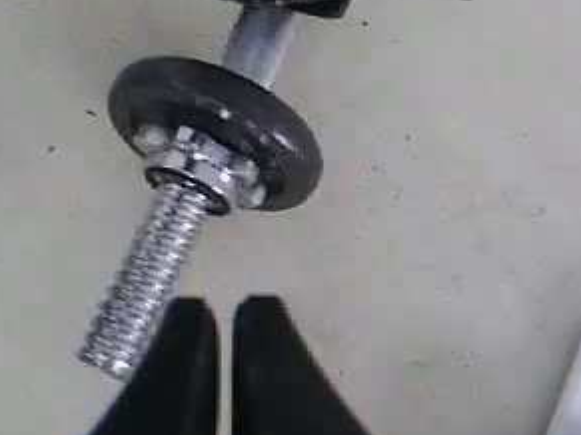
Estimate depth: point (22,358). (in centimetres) 41.3 cm
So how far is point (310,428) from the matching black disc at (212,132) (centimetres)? 23.8 cm
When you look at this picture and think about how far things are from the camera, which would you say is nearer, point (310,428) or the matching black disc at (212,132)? point (310,428)
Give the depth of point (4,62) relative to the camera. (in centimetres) 44.3 cm
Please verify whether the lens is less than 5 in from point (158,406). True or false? true
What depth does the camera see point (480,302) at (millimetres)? 453 mm
